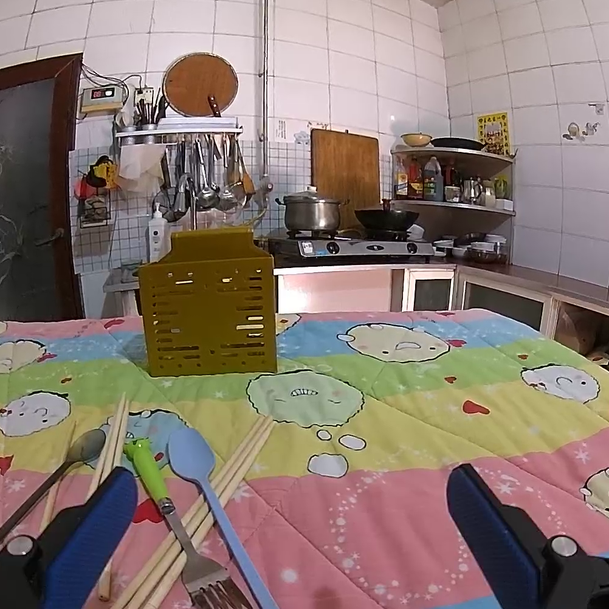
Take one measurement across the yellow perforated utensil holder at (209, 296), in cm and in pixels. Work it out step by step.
True span ~ 14.9 cm
Edges: (141, 304), (274, 298)
Span in the image = sqrt((274 - 141)**2 + (304 - 298)**2) = 133 px
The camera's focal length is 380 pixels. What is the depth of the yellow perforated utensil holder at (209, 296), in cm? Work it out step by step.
Distance = focal length * true span / span in the image = 380 * 14.9 / 133 = 42.6 cm
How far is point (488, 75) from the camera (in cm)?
159.6
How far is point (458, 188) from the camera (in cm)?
181.7
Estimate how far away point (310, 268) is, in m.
1.327
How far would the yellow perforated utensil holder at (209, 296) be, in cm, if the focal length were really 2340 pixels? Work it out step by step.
Distance = focal length * true span / span in the image = 2340 * 14.9 / 133 = 262.2 cm
